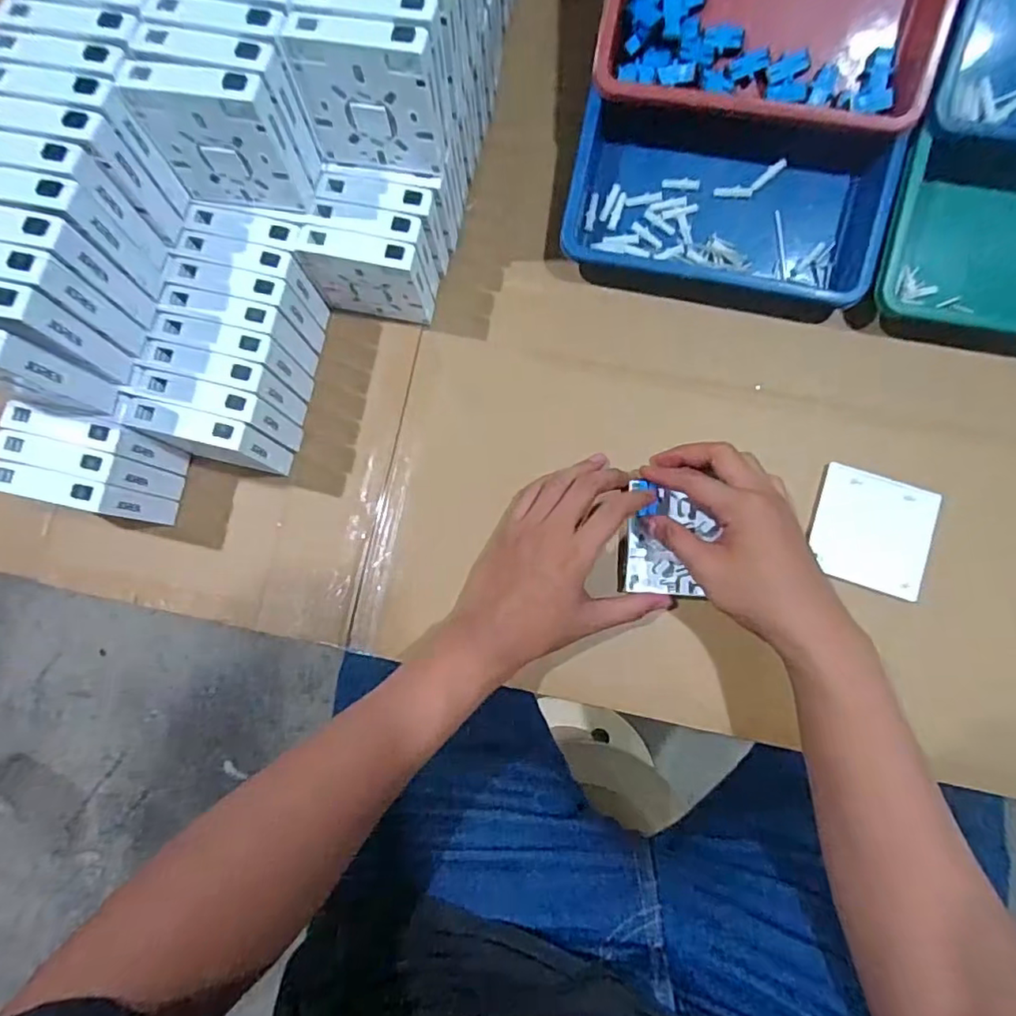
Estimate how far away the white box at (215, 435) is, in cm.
43.8
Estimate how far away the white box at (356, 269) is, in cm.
45.2
